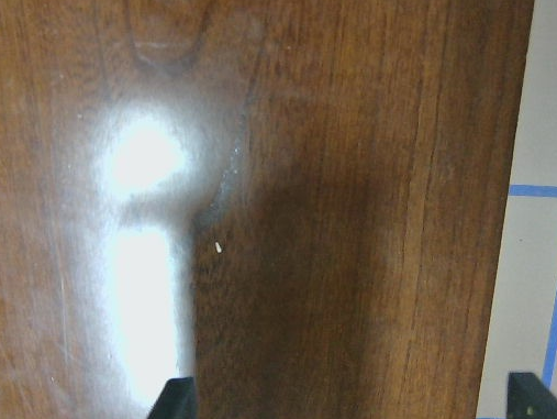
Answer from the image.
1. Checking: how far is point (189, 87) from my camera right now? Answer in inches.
Approximately 8.6 in.
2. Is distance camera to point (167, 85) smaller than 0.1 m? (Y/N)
N.
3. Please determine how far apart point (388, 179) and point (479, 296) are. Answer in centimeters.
Approximately 7.3 cm.
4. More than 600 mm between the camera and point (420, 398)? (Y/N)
N.
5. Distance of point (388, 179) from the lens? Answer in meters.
Approximately 0.226 m.
